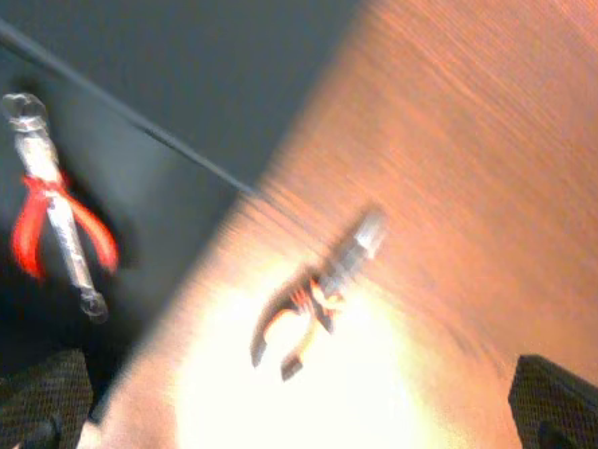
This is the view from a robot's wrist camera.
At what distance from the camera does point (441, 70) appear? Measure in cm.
I'd say 33.6 centimetres.
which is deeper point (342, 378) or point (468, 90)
Point (342, 378) is the farther one.
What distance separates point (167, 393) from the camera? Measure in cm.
Around 37.4 centimetres.
